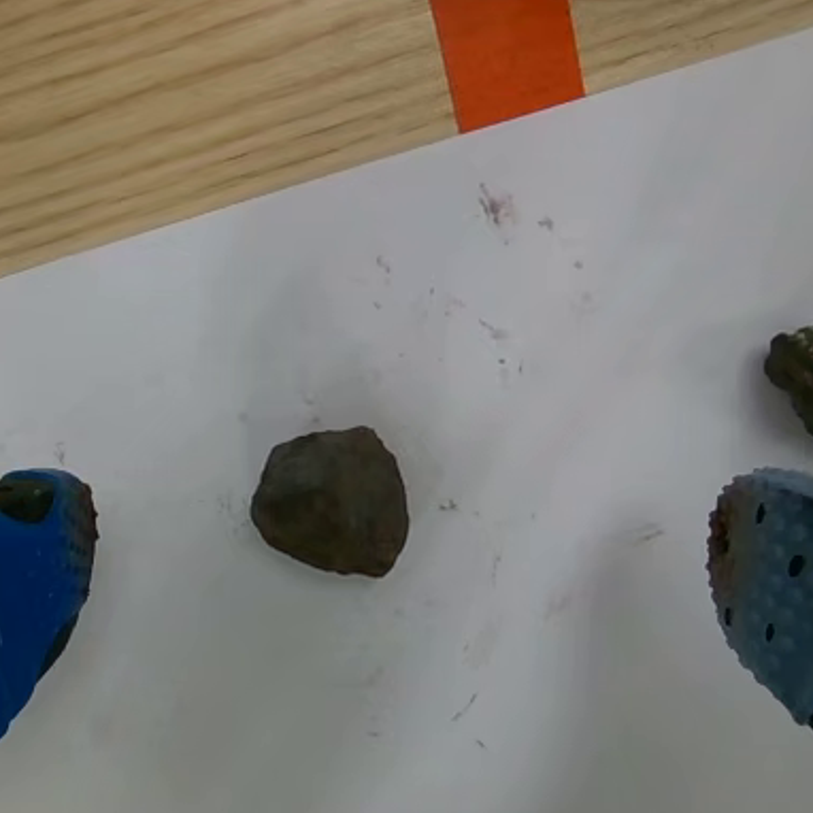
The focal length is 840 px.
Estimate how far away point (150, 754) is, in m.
0.163
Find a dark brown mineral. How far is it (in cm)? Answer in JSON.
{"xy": [328, 505], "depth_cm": 13.0}
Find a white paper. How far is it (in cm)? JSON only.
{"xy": [256, 799], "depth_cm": 16.7}
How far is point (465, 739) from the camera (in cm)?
16.3
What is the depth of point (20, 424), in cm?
14.2
